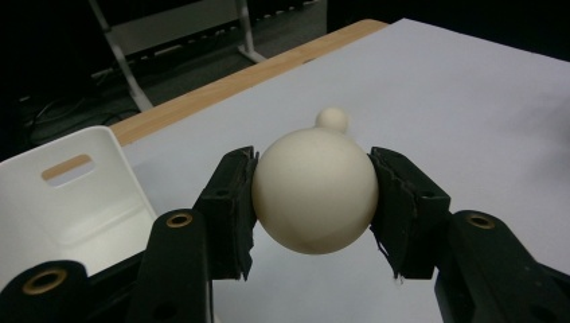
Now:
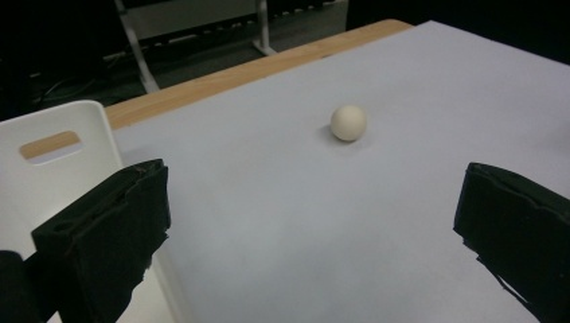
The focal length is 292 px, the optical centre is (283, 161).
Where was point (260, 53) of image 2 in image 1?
[245, 58]
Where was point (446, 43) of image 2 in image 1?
[419, 40]
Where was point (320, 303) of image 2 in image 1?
[317, 283]
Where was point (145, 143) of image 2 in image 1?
[148, 158]
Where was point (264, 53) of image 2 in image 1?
[249, 57]
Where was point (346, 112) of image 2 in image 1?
[328, 114]
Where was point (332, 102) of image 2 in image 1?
[316, 105]
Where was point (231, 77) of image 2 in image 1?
[221, 88]
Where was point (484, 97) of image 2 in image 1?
[454, 88]
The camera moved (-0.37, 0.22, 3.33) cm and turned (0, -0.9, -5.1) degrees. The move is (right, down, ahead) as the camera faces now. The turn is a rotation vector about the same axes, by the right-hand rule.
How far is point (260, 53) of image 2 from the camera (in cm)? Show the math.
Match in image 1: (245, 58)
Lens distortion: small
Without the rotation = (245, 58) rotated by (0, 0.9, 5.1) degrees = (259, 55)
Parallax in y = 55 − 53 = 2 px, too small to triangulate
Depth ≈ 188.0 cm
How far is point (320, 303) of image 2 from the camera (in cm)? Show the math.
Match in image 1: (317, 283)
Lens distortion: small
Without the rotation = (317, 283) rotated by (0, 0.9, 5.1) degrees = (311, 286)
Parallax in y = 286 − 303 = -17 px
Pixels from centre = 286 − 161 = 125 px
Depth = (focal length × move down − pixels from centre × move ahead) ÷ parallax = (292 × 0.22 − 125 × 3.33) ÷ (-17) = (64.24 − 416.25) ÷ (-17) = -352.01 ÷ (-17) = 20.7 cm
